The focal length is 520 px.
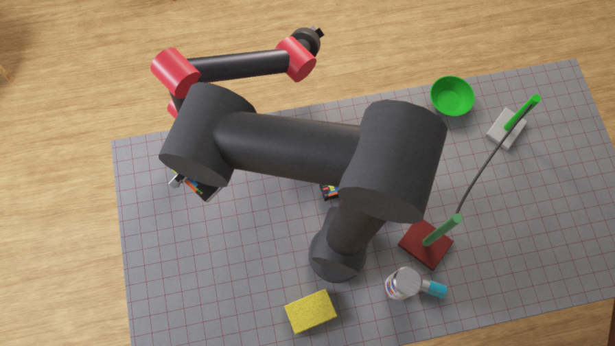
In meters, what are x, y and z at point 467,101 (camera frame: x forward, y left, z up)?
(1.435, -0.443, 0.196)

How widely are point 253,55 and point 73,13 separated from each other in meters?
1.909

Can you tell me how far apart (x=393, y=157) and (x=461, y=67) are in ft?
7.012

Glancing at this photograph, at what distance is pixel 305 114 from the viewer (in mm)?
1427

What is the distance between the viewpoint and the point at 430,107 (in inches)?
56.94

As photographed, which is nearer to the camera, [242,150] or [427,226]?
[242,150]

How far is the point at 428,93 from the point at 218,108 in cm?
87.9

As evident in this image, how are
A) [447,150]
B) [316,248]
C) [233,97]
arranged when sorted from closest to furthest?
[233,97]
[316,248]
[447,150]

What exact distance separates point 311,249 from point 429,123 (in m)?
0.717

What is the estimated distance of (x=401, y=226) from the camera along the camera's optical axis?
1.336m

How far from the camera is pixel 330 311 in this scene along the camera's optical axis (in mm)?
1239

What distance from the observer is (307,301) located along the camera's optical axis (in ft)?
4.083

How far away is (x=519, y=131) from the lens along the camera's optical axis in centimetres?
141.5

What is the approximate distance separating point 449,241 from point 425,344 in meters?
0.994

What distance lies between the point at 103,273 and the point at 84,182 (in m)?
0.424

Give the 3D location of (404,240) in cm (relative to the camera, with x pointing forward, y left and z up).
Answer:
(130.9, -24.5, -17.0)

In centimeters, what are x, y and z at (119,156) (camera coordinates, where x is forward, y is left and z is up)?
(137.1, 49.7, 4.3)

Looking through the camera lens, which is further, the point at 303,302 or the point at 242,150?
the point at 303,302

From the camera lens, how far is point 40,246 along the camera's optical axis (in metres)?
2.217

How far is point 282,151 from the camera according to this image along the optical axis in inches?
26.36

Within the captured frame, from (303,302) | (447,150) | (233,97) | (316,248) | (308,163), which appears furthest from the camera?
(447,150)

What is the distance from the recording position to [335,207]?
1.127 m

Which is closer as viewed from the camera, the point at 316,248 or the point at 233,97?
the point at 233,97
